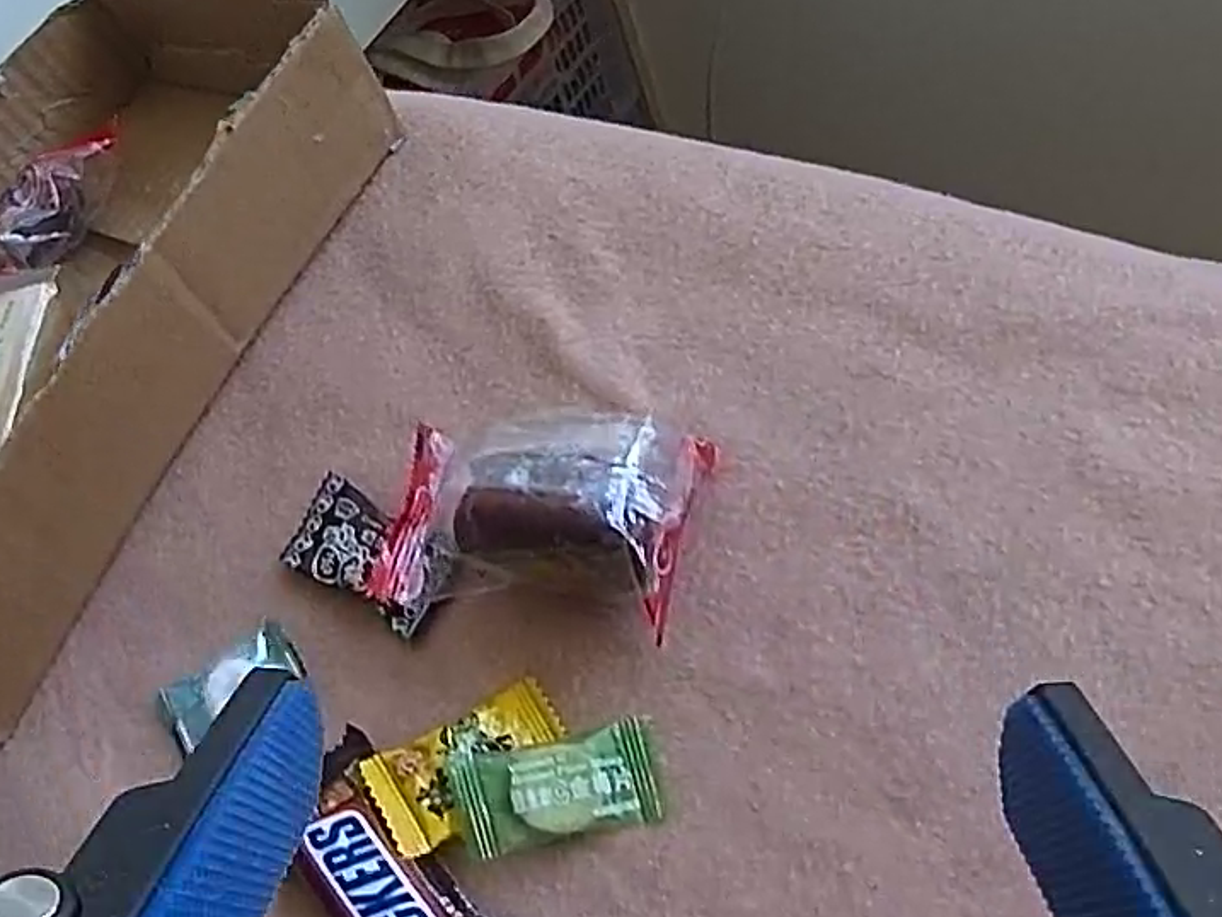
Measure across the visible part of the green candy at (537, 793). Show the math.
True size: about 4.5 cm
Opposite edges: (459, 811), (657, 766)
Size in pixels = sqrt((657 - 459)^2 + (811 - 766)^2) = 203 px
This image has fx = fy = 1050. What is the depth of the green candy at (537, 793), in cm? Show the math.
Distance from the camera = focal length * true size / size in pixels = 1050 * 4.5 / 203 = 23.3 cm
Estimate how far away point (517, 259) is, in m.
0.304
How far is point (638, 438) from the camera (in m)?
0.237
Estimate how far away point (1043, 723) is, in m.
0.100
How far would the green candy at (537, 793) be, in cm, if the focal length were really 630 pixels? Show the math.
Distance from the camera = focal length * true size / size in pixels = 630 * 4.5 / 203 = 14.0 cm
